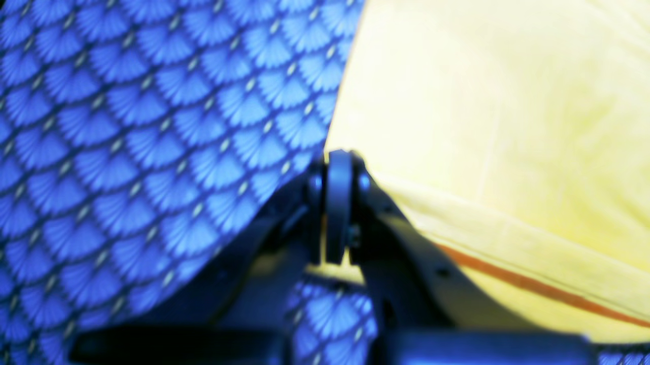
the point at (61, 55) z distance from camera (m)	0.164
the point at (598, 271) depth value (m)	0.185
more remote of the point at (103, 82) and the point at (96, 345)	point at (103, 82)
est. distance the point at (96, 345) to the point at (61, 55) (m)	0.207
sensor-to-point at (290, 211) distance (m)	0.086
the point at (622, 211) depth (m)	0.189
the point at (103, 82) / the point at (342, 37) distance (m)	0.151
